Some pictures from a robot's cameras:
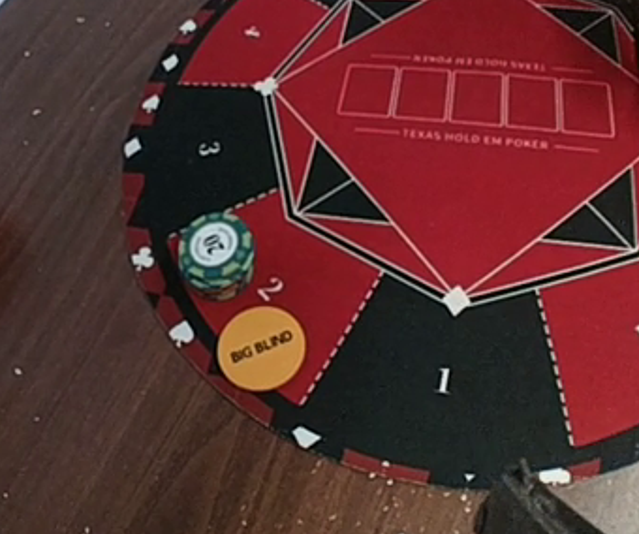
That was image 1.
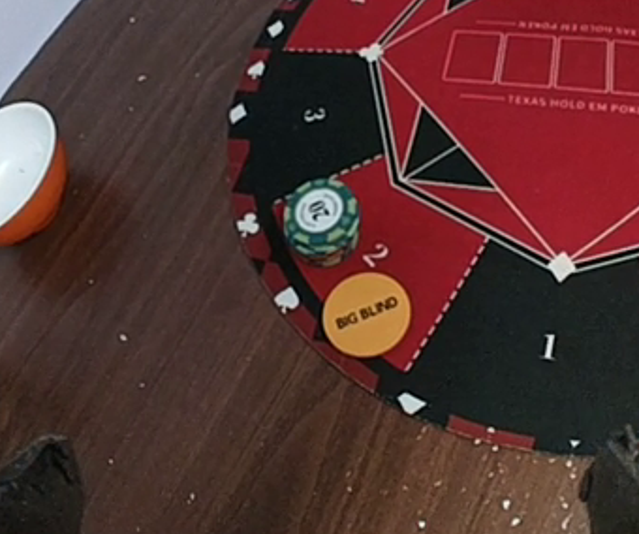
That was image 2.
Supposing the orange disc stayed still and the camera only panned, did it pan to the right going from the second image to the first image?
Yes.
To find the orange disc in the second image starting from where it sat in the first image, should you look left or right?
Right.
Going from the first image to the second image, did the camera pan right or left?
Left.
